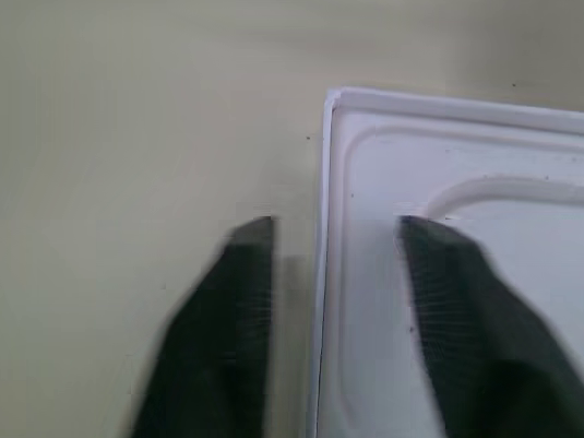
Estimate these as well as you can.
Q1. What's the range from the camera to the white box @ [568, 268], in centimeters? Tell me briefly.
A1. From the viewpoint of this photo, the white box @ [568, 268] is 11.7 centimeters away.

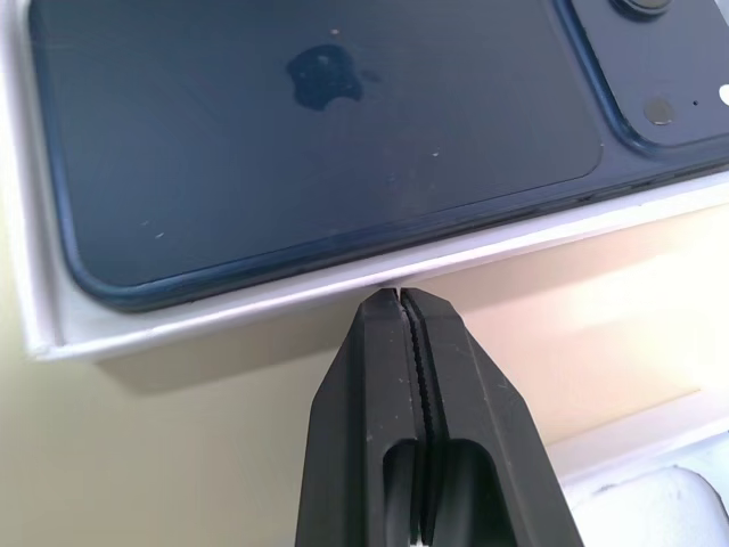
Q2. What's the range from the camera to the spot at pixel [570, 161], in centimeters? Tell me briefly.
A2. From the viewpoint of this photo, the spot at pixel [570, 161] is 9.9 centimeters away.

